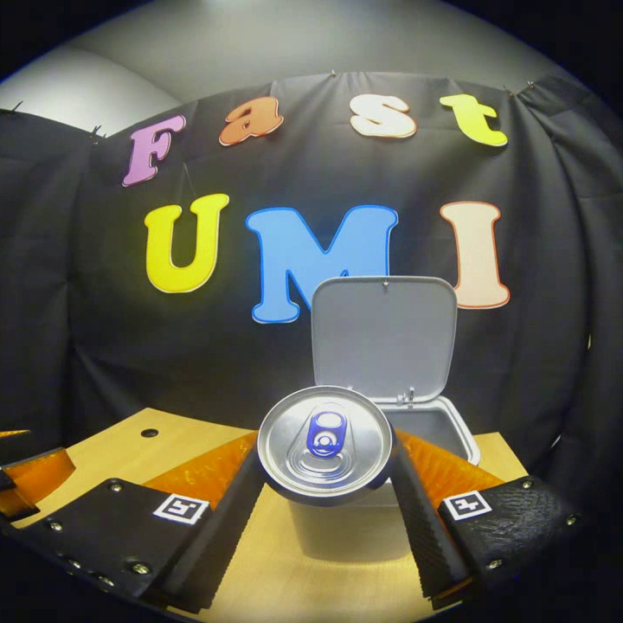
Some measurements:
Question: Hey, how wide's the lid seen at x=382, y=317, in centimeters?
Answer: approximately 19.7 centimetres

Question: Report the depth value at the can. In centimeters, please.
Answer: approximately 11.5 centimetres

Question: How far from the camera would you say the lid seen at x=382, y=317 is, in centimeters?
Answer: approximately 35.4 centimetres

